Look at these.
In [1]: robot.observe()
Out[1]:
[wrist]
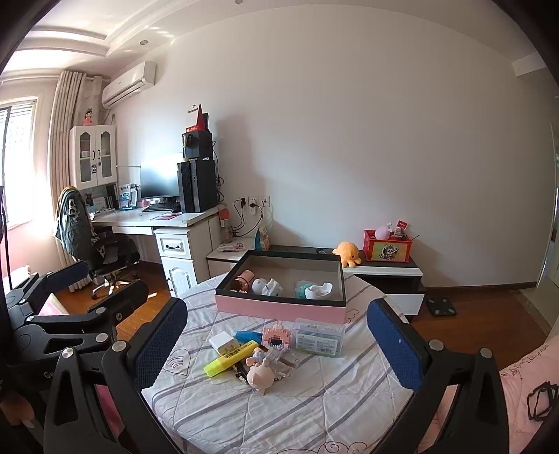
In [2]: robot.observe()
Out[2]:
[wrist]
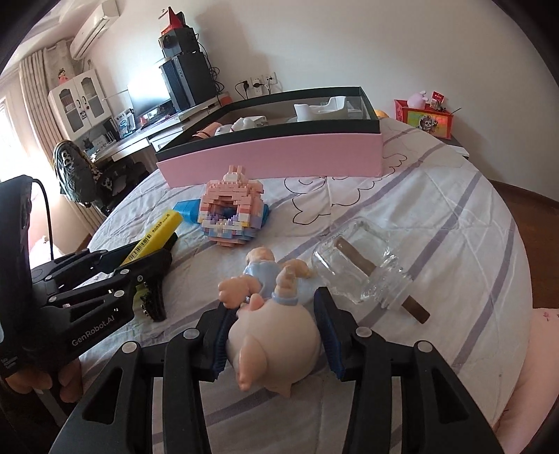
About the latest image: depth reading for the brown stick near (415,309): 0.09 m
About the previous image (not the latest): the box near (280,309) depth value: 0.43 m
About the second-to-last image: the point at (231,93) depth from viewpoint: 1.43 m
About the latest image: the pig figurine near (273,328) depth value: 0.08 m
